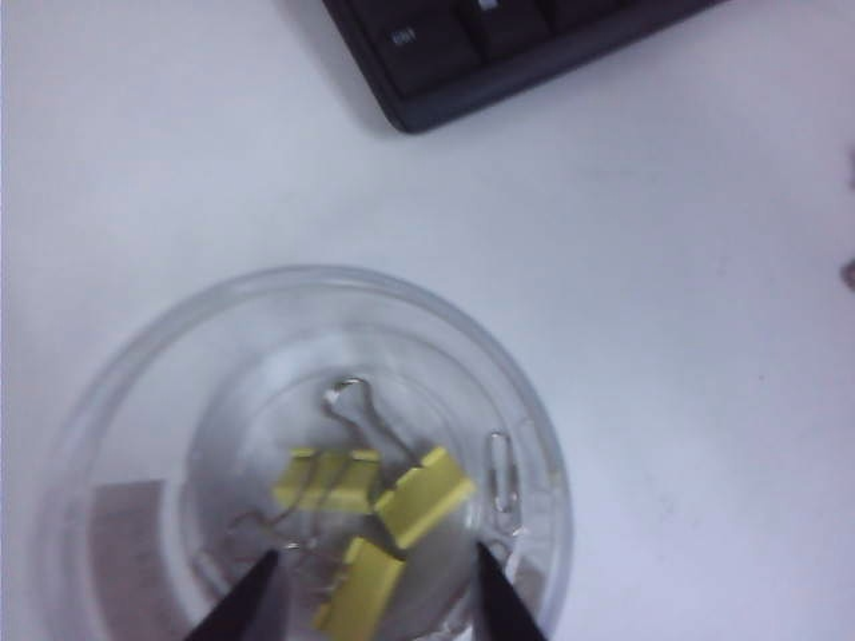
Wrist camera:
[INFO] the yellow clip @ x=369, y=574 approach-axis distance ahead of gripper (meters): 0.05
